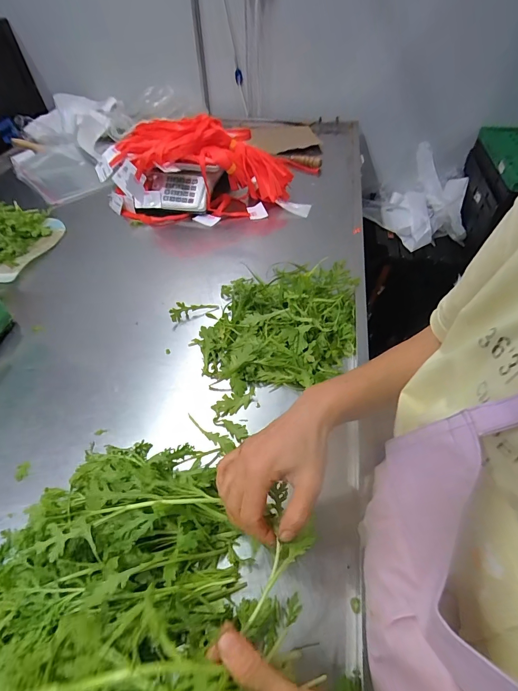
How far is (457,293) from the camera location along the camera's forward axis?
31.7 cm

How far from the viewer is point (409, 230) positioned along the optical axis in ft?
3.761

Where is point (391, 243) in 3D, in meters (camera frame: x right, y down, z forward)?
(0.436, -0.337, 1.156)

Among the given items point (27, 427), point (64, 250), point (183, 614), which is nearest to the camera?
point (183, 614)

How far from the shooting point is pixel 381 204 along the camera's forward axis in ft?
4.028

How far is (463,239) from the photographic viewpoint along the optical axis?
114.3 centimetres

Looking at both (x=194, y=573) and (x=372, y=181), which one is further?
(x=372, y=181)

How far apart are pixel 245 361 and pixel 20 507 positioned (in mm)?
333

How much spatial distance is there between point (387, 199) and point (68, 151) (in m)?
1.012

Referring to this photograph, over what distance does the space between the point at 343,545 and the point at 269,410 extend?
0.207m

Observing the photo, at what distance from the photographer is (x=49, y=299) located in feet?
2.184

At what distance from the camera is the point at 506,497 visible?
0.195m

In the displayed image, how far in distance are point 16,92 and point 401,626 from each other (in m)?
1.540

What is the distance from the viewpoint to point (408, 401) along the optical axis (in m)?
0.309

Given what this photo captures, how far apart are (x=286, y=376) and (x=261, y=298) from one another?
146mm

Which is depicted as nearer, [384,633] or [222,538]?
[384,633]

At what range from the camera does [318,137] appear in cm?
118.7

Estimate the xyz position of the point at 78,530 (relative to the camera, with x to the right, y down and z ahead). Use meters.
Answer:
(-0.173, 0.178, 0.336)

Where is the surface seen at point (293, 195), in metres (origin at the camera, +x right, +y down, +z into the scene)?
(0.085, -0.367, 0.858)

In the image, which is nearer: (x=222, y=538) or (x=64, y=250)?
(x=222, y=538)

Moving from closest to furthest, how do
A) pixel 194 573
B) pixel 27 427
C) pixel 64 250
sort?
pixel 194 573 → pixel 27 427 → pixel 64 250

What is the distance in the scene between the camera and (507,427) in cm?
18.2

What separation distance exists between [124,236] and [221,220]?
23.0 centimetres
